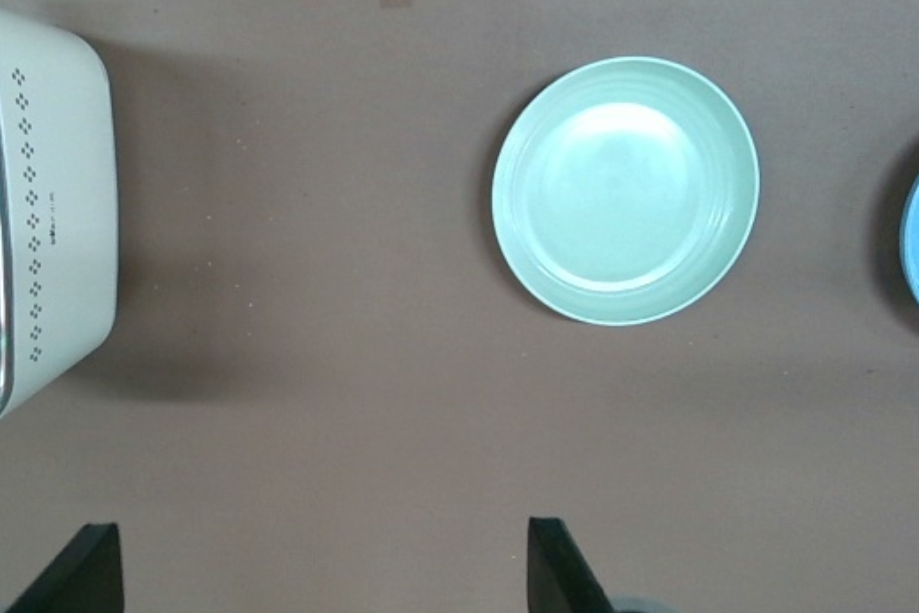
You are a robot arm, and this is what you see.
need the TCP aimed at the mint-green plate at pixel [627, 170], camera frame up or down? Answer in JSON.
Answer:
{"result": "up"}
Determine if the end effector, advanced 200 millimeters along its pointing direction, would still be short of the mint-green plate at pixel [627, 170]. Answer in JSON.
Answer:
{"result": true}
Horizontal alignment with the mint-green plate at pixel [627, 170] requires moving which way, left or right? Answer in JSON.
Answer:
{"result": "right"}
